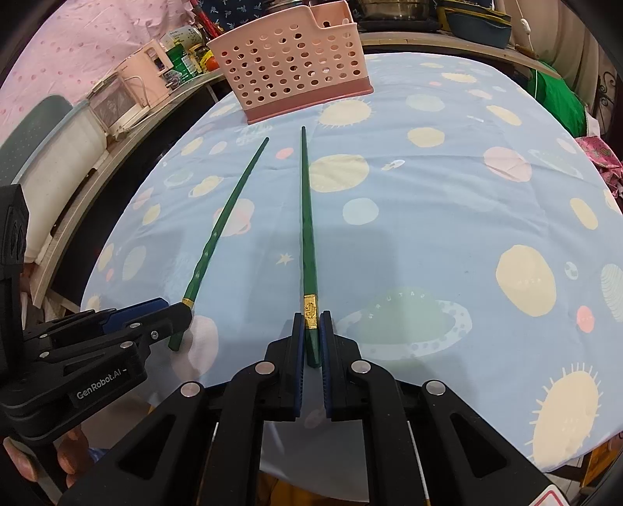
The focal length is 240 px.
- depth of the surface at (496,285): 106 millimeters
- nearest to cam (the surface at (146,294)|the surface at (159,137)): the surface at (146,294)
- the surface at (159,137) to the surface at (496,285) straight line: 818 millimeters
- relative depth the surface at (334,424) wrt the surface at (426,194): -54 millimeters
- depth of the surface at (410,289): 123 millimeters
